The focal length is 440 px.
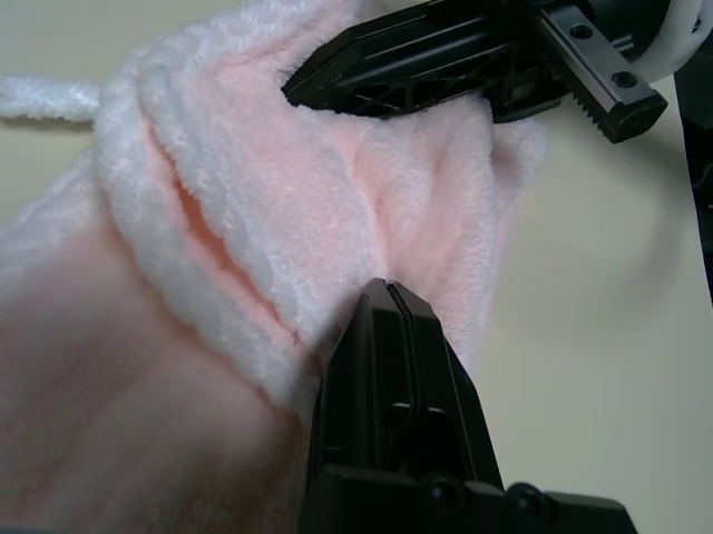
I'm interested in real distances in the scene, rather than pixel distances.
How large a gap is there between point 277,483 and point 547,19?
17.7 centimetres

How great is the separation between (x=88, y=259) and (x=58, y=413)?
1.98 inches

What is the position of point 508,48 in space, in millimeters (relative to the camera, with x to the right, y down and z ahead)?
(55, -80, 157)

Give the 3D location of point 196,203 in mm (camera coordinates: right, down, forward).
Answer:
(-56, -24, 155)

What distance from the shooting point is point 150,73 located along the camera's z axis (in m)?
0.161

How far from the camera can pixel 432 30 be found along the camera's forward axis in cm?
15.7

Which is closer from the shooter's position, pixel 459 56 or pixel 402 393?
pixel 402 393

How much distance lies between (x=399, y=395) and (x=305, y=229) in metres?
0.079

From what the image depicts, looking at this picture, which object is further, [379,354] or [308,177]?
[308,177]

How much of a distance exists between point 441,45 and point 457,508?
147mm

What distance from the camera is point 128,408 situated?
0.141 metres

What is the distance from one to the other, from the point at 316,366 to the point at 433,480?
76 millimetres

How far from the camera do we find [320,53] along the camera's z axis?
7.15 inches

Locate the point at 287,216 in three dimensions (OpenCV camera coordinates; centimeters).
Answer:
(-2.6, -2.0, 16.6)

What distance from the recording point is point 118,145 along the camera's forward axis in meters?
0.149

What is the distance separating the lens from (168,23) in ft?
0.522

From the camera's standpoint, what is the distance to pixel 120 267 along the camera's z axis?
0.495ft

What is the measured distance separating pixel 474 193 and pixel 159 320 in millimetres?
133

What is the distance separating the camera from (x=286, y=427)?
0.483 ft

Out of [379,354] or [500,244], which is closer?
[379,354]

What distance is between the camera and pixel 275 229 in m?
0.161
